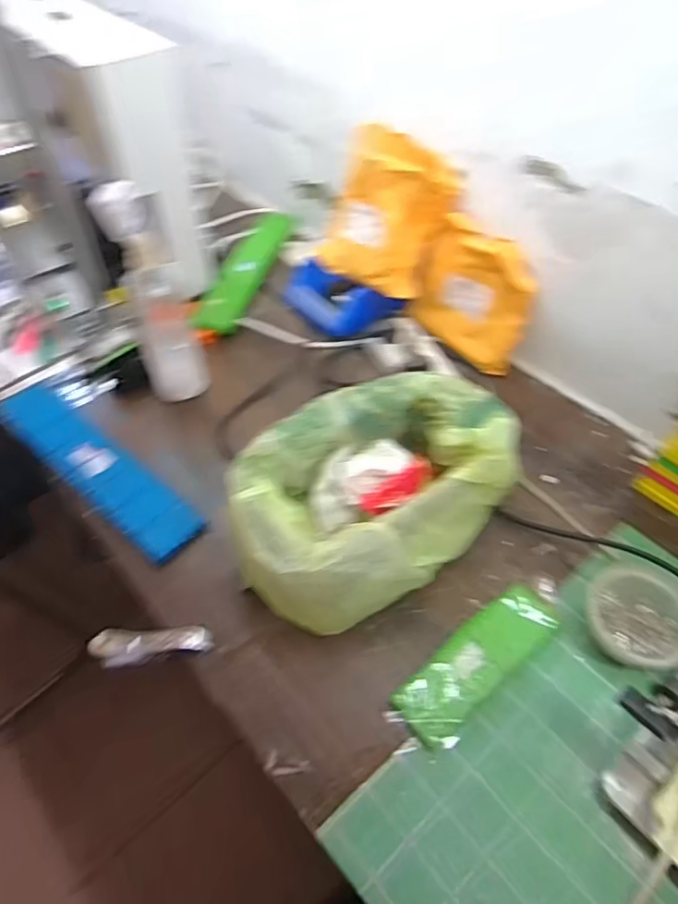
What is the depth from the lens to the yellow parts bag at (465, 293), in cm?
78.2
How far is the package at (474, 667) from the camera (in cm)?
54.1
